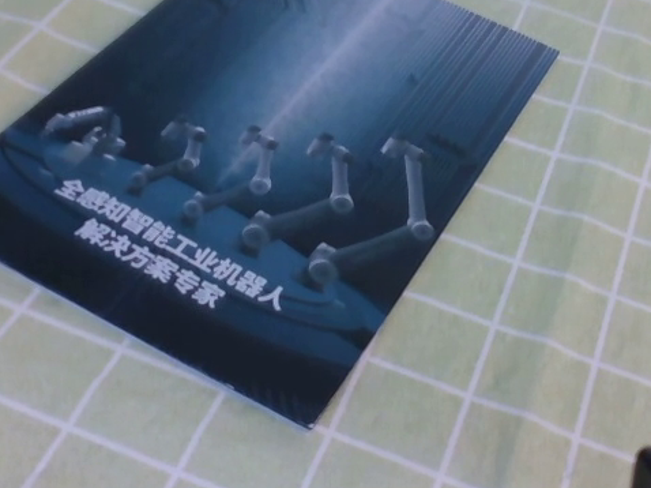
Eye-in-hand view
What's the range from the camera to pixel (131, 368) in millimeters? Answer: 345
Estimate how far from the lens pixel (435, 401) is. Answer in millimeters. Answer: 346
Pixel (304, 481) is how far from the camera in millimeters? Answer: 320
